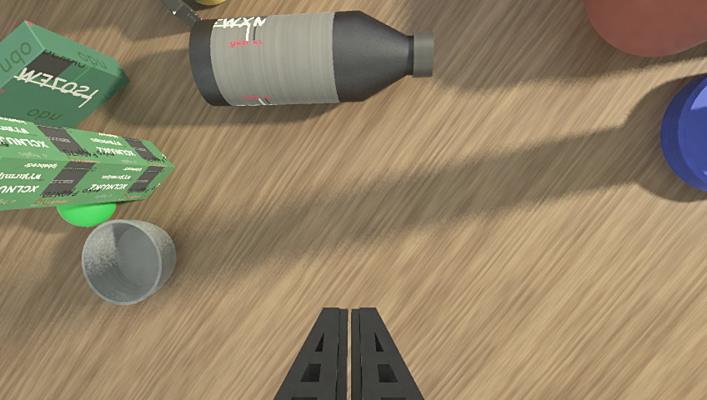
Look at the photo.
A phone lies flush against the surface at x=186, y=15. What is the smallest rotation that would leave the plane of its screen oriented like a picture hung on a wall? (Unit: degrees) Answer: roughly 0 deg
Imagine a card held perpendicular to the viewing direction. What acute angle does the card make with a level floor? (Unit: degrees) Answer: roughly 7 deg
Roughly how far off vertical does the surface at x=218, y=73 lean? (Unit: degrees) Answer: roughly 61 deg
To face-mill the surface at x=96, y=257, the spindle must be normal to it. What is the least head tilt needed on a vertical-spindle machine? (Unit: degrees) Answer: roughly 81 deg
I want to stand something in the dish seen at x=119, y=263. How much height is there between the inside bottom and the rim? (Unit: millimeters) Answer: roughly 27 millimetres
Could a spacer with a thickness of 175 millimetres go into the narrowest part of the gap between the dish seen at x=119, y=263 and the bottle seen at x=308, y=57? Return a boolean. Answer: false
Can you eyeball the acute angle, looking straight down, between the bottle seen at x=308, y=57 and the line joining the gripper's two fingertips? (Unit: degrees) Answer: roughly 1 deg
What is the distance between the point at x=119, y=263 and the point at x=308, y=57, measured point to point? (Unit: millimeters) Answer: roughly 243 millimetres
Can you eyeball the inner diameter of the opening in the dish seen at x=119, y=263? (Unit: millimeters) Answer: roughly 64 millimetres
